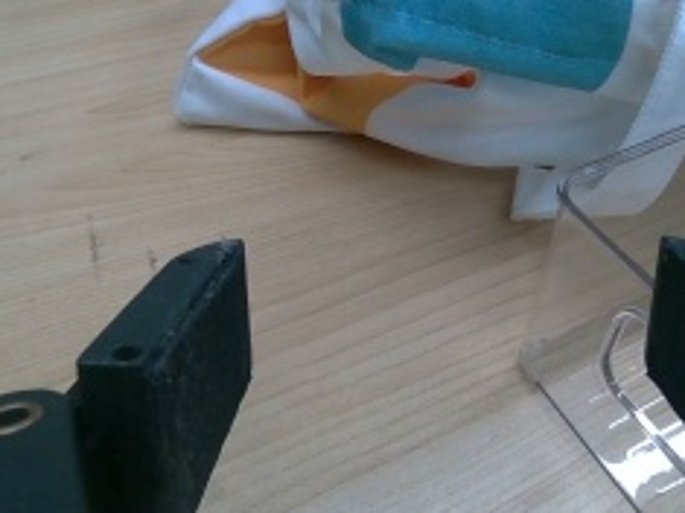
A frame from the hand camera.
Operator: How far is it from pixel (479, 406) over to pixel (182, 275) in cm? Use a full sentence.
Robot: Between pixel (479, 406) and pixel (182, 275), the distance is 13.8 centimeters.
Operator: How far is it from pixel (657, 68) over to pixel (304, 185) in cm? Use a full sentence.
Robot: As the crow flies, pixel (657, 68) to pixel (304, 185) is 15.1 centimeters.
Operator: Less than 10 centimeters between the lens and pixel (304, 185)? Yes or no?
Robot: no
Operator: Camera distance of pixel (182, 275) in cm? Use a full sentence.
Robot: Along the camera's viewing axis, pixel (182, 275) is 9.2 centimeters out.
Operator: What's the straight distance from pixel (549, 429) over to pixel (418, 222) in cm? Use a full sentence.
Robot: Pixel (549, 429) and pixel (418, 222) are 10.2 centimeters apart.
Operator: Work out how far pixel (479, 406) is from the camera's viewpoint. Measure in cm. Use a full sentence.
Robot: The camera's distance to pixel (479, 406) comes out to 20.3 centimeters.
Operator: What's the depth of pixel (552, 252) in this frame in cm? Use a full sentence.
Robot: Pixel (552, 252) is at a depth of 16.9 centimeters.
